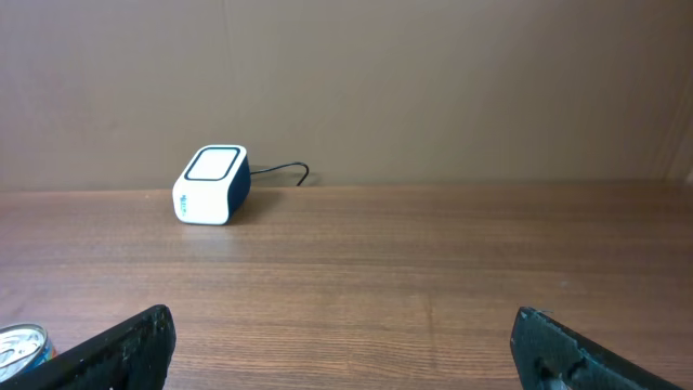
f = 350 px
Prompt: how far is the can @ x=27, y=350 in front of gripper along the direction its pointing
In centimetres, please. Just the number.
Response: 13.6

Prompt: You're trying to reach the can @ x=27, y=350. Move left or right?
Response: left

